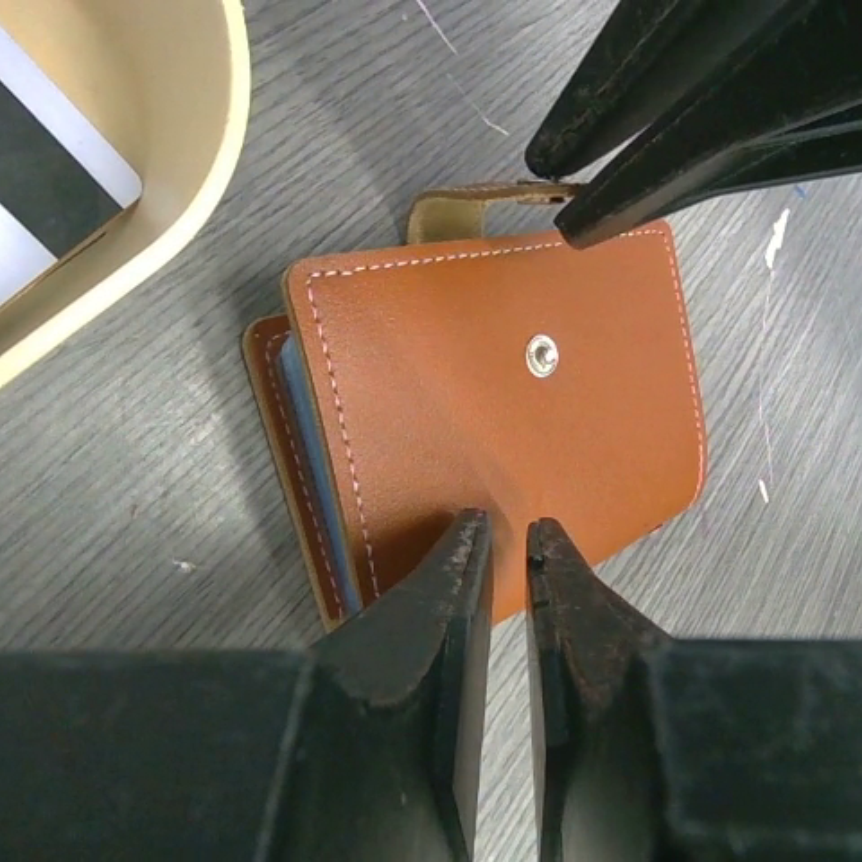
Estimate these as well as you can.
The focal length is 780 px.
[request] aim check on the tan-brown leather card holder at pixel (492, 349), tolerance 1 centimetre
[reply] No.
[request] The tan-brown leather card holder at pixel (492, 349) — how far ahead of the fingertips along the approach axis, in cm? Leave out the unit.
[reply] 2.8
